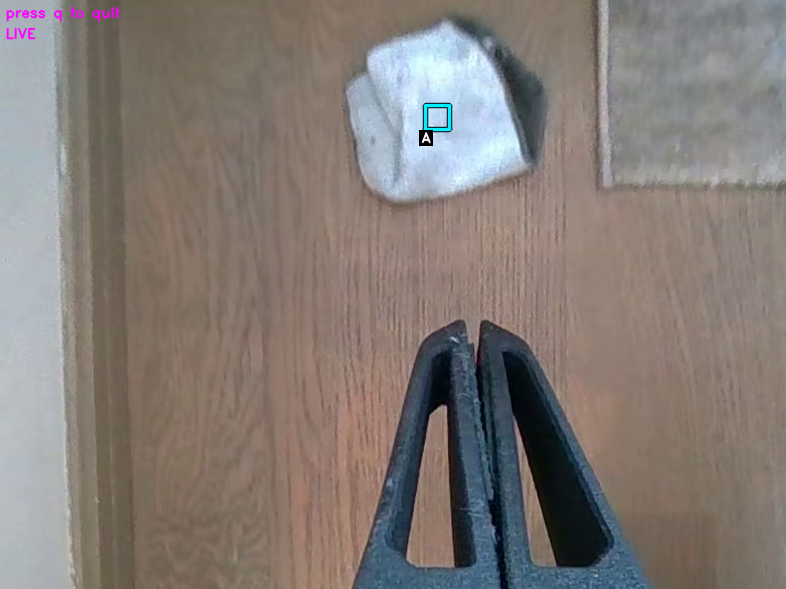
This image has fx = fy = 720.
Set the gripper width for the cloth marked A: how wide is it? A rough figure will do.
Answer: Roughly 16 cm
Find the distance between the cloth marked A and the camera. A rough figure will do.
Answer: Roughly 55 cm
